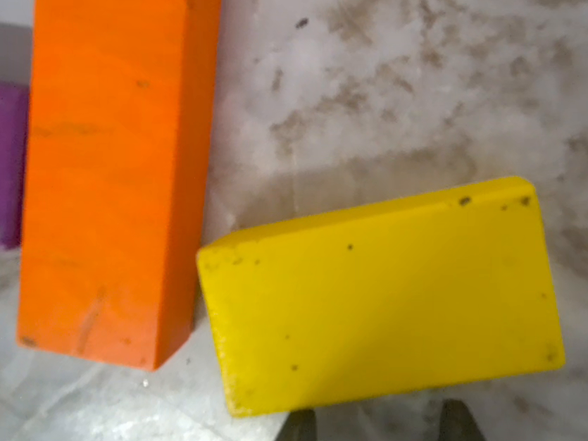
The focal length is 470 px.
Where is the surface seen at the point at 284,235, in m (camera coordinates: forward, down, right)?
(0.086, 0.002, -0.001)

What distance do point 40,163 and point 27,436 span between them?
6.3cm

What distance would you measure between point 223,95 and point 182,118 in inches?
0.55

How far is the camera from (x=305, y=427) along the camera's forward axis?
93 mm

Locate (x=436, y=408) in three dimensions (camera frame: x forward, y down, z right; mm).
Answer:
(99, 36, 30)

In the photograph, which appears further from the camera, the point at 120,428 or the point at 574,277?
the point at 120,428

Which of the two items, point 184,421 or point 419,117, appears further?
point 184,421

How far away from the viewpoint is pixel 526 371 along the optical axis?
0.078 m

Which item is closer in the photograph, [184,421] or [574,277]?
[574,277]

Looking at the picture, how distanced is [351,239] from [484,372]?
0.103 feet

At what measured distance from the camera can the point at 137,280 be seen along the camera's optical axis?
94 millimetres

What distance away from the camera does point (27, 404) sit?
12.3cm

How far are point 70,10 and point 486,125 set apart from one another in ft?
0.257

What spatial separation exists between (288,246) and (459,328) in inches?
1.28

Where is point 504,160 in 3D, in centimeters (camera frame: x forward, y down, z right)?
(8.6, -1.1, 4.1)

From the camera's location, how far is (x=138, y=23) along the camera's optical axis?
0.085 m

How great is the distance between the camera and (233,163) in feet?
0.331

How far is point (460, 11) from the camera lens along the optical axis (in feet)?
0.273

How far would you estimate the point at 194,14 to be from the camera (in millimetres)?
85

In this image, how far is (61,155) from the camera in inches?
3.70
